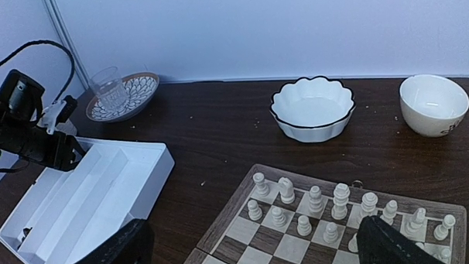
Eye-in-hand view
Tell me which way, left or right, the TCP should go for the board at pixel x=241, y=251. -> left
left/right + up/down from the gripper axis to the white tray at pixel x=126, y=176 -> left by 0.218 metres; down by 0.201 metres
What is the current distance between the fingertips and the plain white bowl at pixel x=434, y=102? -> around 0.417 metres
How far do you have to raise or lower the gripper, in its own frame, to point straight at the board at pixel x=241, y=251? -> down by 0.167 metres
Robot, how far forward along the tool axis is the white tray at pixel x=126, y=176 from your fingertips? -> around 0.252 metres
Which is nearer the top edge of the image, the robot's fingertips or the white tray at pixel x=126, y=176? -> the white tray at pixel x=126, y=176
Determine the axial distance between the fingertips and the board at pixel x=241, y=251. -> around 0.100 metres
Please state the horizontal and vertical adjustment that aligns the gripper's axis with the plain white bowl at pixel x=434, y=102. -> right by 0.307 metres; down by 0.071 metres
